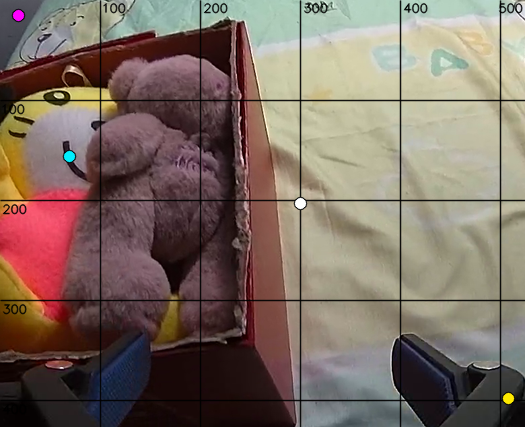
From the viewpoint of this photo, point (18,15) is 673 millimeters away.
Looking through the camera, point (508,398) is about 77 millimeters away.
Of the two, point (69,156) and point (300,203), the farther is point (300,203).
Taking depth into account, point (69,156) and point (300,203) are 169 millimeters apart.
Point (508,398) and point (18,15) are 806 millimeters apart.
